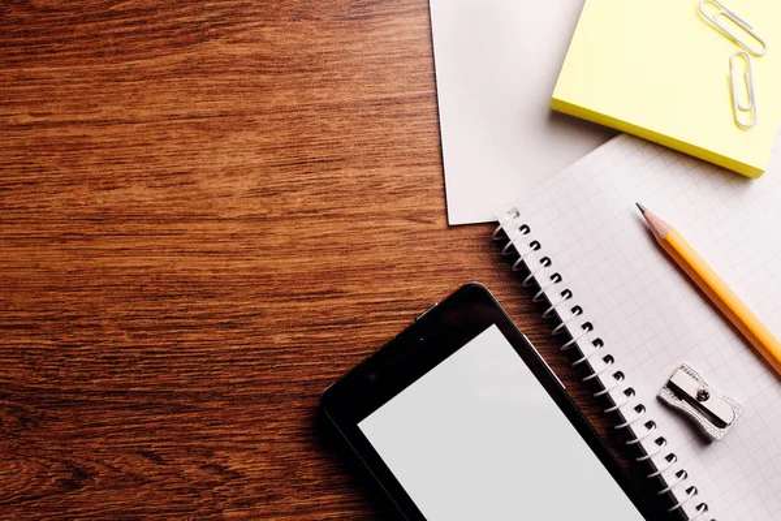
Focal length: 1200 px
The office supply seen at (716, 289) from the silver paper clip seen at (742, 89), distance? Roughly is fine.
about 3 in
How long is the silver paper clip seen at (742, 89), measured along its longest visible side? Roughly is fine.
about 1 in
